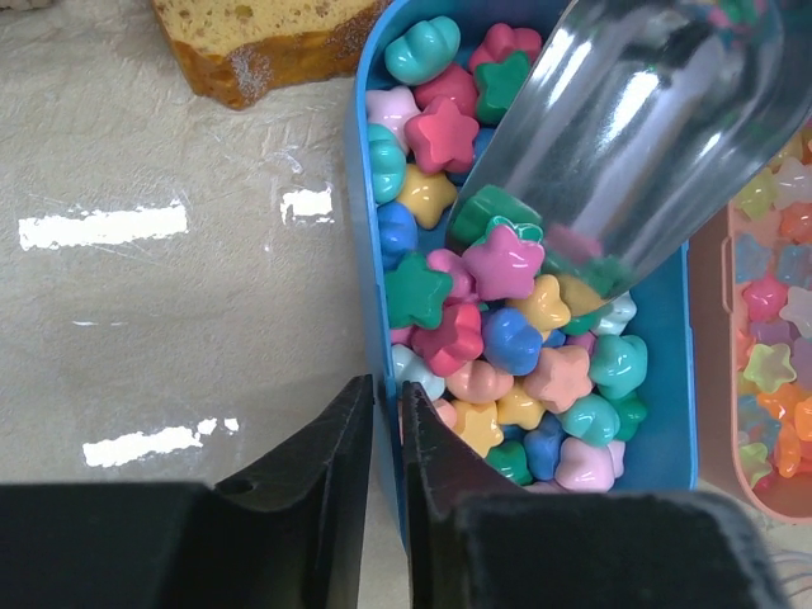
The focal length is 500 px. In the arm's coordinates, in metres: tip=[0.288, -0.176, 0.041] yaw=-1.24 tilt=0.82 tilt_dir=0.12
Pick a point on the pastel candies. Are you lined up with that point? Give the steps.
Pastel candies: pixel (508, 330)
Where the gripper would land if it went straight down: (386, 390)
Error right in the picture ≈ 0.037 m
Error up in the picture ≈ 0.017 m
Picture right, in the arm's axes = (cos(yaw), sin(yaw)) = (cos(-1.24), sin(-1.24)) = (0.325, -0.946)
Picture up, in the arm's axes = (-sin(yaw), cos(yaw)) = (0.946, 0.325)
Move = error right · picture right + error up · picture up = 0.037 · (0.325, -0.946) + 0.017 · (0.946, 0.325) = (0.028, -0.029) m
Target = tip + move = (0.288, -0.176) + (0.028, -0.029) = (0.316, -0.205) m
Length of the move = √(0.028² + (-0.029)²) = 0.040 m
Lined up (within 0.02 m)? 0.040 ≥ 0.02, so no
